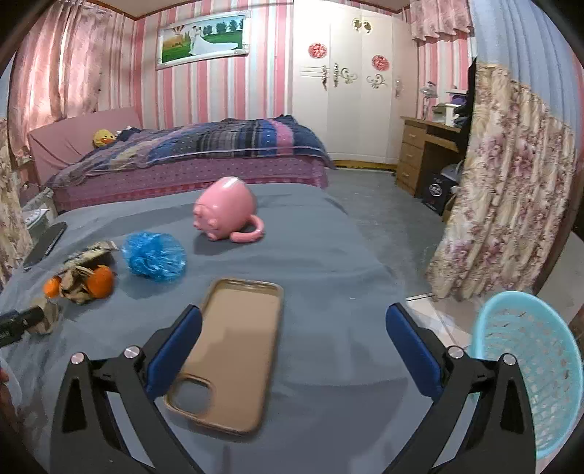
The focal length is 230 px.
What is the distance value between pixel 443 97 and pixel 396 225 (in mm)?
1534

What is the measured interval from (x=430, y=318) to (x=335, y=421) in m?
0.84

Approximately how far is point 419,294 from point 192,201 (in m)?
0.95

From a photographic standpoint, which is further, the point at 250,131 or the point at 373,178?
the point at 373,178

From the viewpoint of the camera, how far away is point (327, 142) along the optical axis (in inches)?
93.43

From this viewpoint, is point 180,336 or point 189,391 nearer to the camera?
point 180,336

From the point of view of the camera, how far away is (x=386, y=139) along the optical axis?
2.38 metres

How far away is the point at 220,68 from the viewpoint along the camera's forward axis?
2.21 m

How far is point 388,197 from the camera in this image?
1.81 m

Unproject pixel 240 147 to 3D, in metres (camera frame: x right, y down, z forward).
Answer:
(-0.265, -0.472, 1.067)

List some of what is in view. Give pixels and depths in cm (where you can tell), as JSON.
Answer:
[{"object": "tan phone case", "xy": [234, 350], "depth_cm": 16.6}, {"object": "bed", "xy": [188, 157], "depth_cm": 104.2}, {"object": "table", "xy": [321, 263], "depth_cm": 26.0}, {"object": "floral curtain", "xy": [507, 193]}, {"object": "turquoise trash basket", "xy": [529, 372]}, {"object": "pink pig mug", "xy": [226, 210], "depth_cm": 28.3}]

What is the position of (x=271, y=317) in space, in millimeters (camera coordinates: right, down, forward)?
(-19, 71, 198)

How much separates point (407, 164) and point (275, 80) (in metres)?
1.98

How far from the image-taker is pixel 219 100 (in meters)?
2.47

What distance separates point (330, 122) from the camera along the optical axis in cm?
225.1

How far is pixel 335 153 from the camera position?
244.6 cm

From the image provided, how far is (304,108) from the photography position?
2.15 m

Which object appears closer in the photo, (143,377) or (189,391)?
(143,377)
